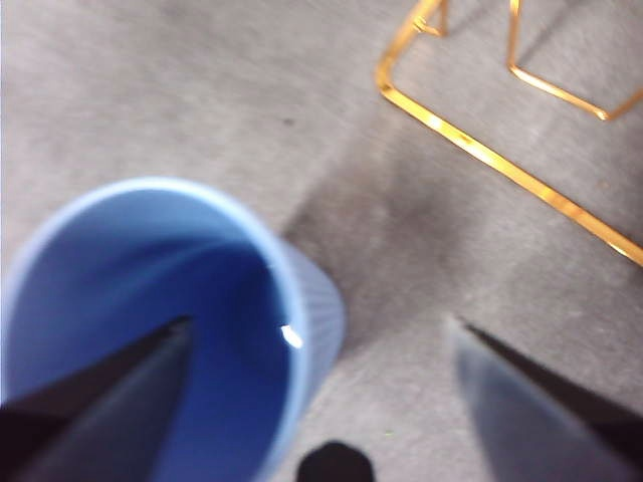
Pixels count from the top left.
> Is the cup at (x=150, y=300) more in the foreground than point (x=96, y=208)?
no
> Is point (x=402, y=382) more in the foreground than point (x=124, y=373)?
no
> Is point (x=584, y=447) more in the foreground than point (x=413, y=296)?
yes
> is point (x=518, y=321) closer than 30 centimetres to the camera
yes
> The cup at (x=150, y=300) to point (x=413, y=296), how far, in cm? Number only.
10.5
> Please tell me the depth of point (x=346, y=435) as seen from the camera. Give it in cm. Number only.
19.6
